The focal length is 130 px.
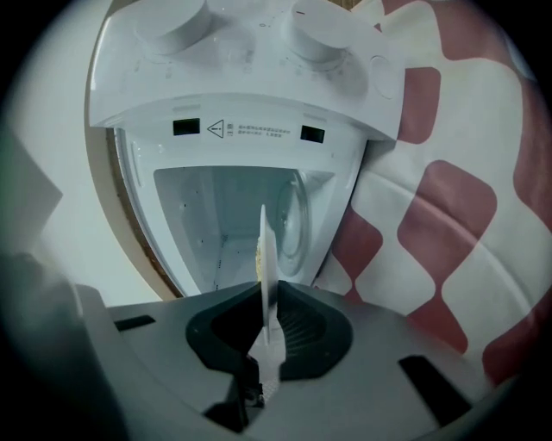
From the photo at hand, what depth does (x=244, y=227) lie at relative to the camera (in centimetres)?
44.6

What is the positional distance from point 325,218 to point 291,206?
110 millimetres

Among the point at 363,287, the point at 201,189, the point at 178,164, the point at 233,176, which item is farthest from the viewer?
the point at 233,176

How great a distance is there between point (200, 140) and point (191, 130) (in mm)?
11

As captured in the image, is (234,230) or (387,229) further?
(234,230)

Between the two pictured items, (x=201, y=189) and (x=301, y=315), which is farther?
(x=201, y=189)

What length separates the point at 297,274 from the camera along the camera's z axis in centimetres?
23.3

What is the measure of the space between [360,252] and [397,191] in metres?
0.084

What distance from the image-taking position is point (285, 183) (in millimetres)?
299

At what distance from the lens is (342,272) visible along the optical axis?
6.87 inches

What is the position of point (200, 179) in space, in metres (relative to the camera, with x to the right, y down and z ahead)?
(-0.180, -0.097, 0.273)

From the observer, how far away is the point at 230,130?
8.6cm

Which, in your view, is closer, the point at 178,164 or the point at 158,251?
the point at 178,164

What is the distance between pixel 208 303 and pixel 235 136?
11.6 centimetres

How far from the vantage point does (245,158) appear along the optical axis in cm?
10.1

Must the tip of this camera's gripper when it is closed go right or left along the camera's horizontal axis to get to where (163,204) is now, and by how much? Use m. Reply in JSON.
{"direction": "left", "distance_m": 0.108}

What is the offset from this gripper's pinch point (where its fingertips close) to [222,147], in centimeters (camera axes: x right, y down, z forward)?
(-3.6, -11.1, -1.4)

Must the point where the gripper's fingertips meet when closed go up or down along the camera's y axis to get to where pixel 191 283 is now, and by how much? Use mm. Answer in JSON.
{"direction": "down", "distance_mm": 47}

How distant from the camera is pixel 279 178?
351 millimetres

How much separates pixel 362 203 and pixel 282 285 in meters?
0.128

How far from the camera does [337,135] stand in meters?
0.103

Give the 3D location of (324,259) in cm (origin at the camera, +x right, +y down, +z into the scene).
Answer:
(8.3, 6.8, 21.7)

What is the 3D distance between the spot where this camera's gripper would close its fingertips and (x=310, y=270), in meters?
0.136

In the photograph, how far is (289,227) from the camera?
27.1cm

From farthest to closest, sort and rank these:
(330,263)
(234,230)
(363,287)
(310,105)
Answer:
(234,230) > (330,263) > (363,287) > (310,105)

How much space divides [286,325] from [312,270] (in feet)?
0.466

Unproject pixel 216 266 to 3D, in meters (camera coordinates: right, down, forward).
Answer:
(-0.168, 0.126, 0.329)
